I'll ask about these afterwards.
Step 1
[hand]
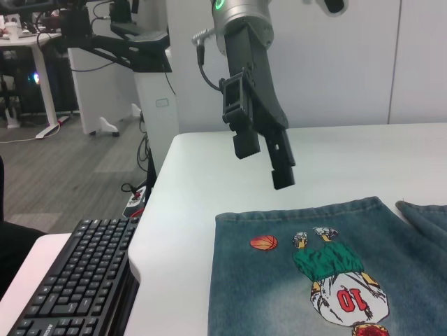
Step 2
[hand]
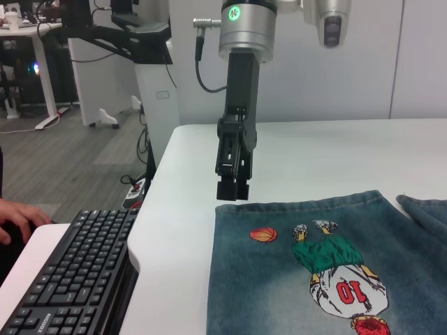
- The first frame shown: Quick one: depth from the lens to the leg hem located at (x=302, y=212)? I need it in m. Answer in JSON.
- {"estimate_m": 0.483}
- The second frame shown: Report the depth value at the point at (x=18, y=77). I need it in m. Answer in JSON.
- {"estimate_m": 3.508}
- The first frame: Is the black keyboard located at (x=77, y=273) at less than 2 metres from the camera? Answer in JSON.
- {"estimate": true}
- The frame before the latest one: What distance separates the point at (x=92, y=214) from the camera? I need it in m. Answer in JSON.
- {"estimate_m": 2.167}
